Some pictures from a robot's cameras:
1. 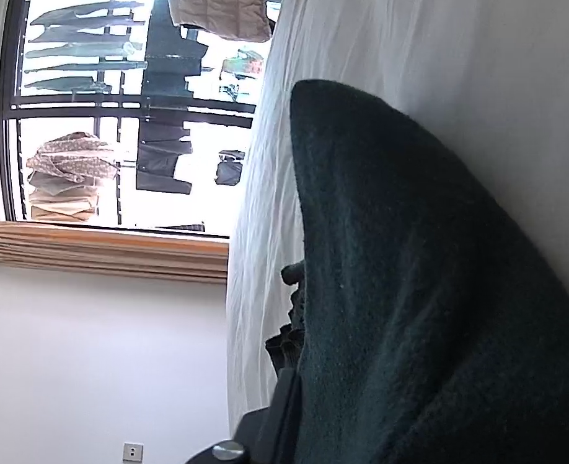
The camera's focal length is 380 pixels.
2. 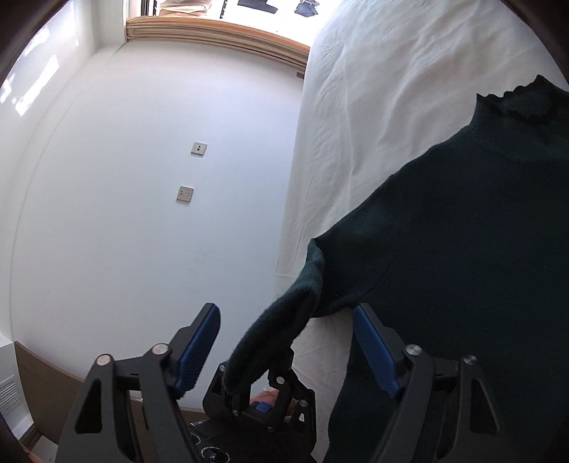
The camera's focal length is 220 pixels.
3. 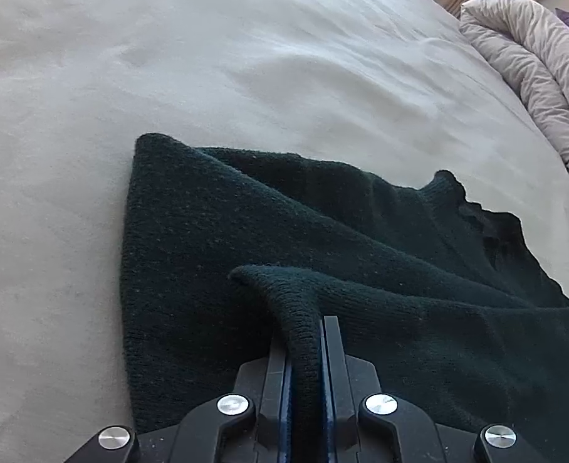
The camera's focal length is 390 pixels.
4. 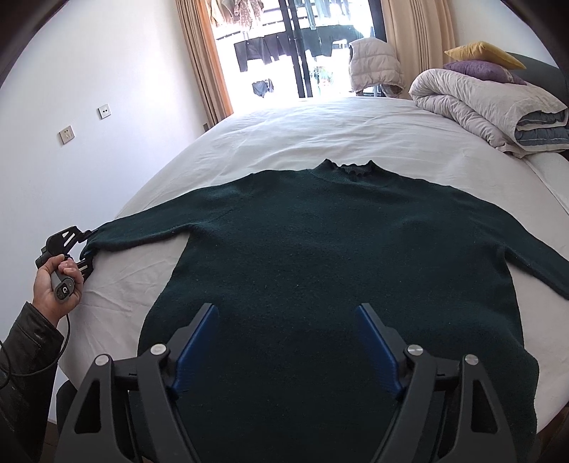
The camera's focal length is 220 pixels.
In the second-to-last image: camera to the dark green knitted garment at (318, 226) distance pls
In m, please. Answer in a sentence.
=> The range from the camera to the dark green knitted garment at (318, 226) is 0.18 m.
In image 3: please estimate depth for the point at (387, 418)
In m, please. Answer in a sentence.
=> Seen from the camera, the point at (387, 418) lies at a depth of 0.07 m.
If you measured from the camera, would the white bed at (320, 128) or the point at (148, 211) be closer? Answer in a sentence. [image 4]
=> In the depth comparison of the white bed at (320, 128) and the point at (148, 211), the closer one is the point at (148, 211).
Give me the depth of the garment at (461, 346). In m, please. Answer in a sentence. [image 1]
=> The distance between the camera and the garment at (461, 346) comes out to 0.09 m.
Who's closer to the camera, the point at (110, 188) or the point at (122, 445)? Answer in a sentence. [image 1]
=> Comparing the point at (110, 188) with the point at (122, 445), the nearer to the camera is the point at (122, 445).
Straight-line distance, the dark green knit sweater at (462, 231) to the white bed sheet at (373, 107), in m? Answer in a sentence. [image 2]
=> The real-world distance between the dark green knit sweater at (462, 231) and the white bed sheet at (373, 107) is approximately 0.30 m.
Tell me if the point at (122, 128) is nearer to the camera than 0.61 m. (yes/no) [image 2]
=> no
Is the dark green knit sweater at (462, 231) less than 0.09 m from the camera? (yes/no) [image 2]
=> no
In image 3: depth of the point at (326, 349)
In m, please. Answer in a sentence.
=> The camera is separated from the point at (326, 349) by 0.10 m.
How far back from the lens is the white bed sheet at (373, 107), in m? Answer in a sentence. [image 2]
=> The range from the camera to the white bed sheet at (373, 107) is 0.32 m.
